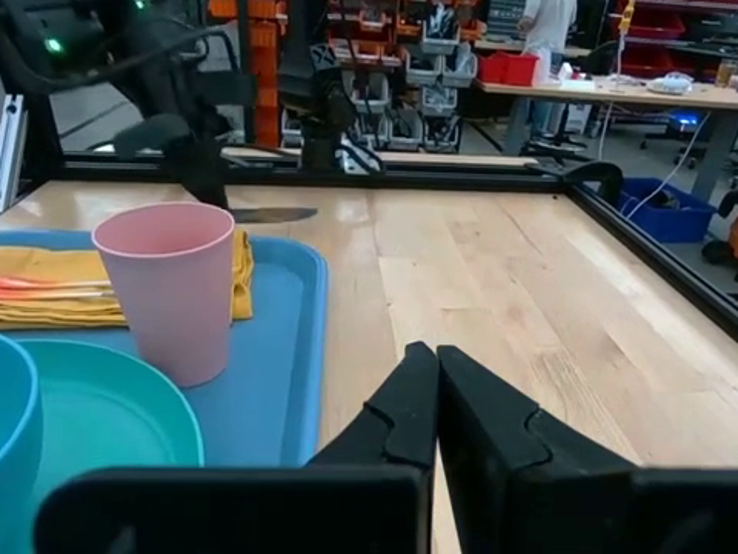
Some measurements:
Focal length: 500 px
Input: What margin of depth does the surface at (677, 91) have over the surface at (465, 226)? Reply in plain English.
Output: Subtracting the depth of the surface at (465, 226) from that of the surface at (677, 91) gives 68.7 inches.
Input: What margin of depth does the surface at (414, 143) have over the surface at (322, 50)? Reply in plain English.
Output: Subtracting the depth of the surface at (322, 50) from that of the surface at (414, 143) gives 64.2 inches.
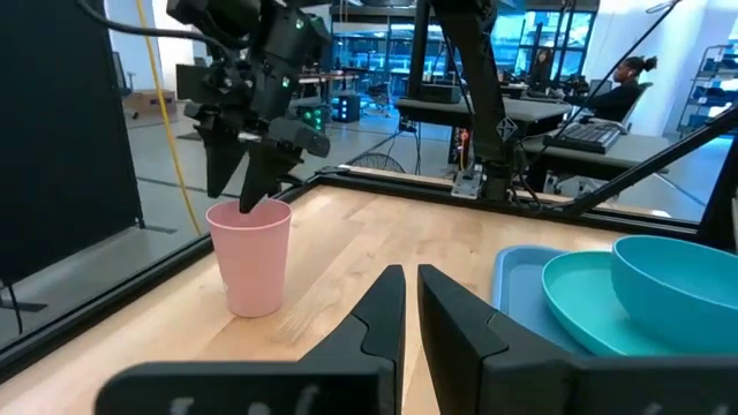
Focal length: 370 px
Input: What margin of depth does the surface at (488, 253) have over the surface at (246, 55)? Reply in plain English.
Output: Subtracting the depth of the surface at (246, 55) from that of the surface at (488, 253) gives 8.7 inches.
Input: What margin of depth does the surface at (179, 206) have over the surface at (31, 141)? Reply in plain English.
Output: Subtracting the depth of the surface at (31, 141) from that of the surface at (179, 206) gives 47.6 inches.
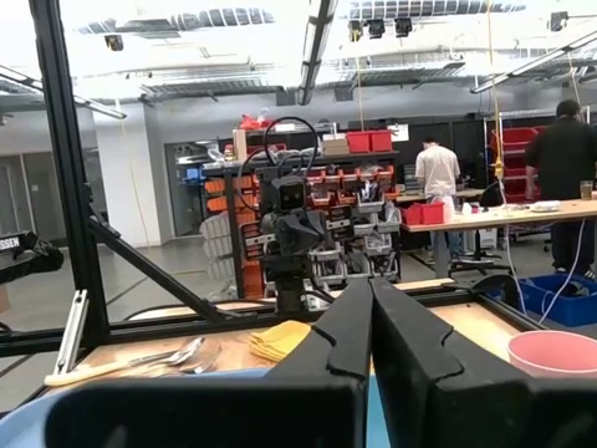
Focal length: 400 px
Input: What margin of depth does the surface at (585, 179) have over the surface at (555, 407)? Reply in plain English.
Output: Subtracting the depth of the surface at (555, 407) from that of the surface at (585, 179) gives 105.1 inches.
